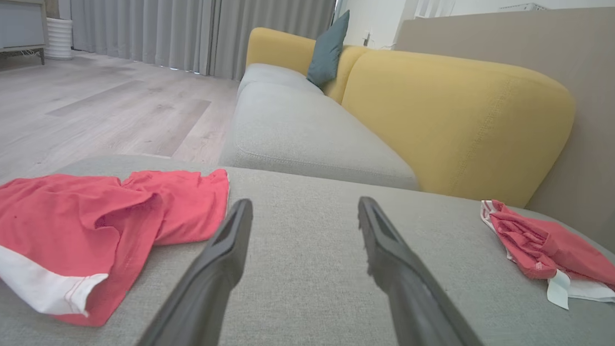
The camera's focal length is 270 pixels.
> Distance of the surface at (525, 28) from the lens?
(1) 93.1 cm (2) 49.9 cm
1
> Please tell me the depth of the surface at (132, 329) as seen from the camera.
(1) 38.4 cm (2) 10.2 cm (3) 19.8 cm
3
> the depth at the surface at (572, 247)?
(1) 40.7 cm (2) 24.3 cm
1
